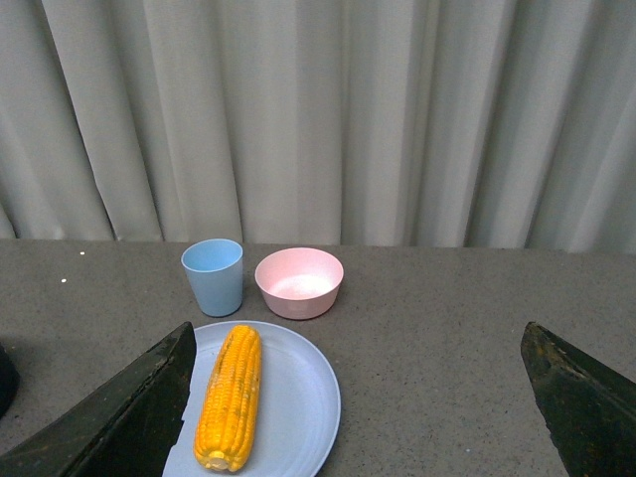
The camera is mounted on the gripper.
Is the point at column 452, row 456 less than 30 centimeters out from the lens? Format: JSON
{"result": false}
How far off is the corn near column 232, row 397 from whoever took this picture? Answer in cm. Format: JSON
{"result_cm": 35.4}
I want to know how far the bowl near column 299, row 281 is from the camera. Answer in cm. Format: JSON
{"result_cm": 58.4}
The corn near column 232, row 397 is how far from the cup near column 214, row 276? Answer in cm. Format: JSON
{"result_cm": 16.9}
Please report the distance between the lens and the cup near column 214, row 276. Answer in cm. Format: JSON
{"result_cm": 48.3}
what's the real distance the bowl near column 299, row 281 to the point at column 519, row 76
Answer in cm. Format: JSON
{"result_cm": 43.5}
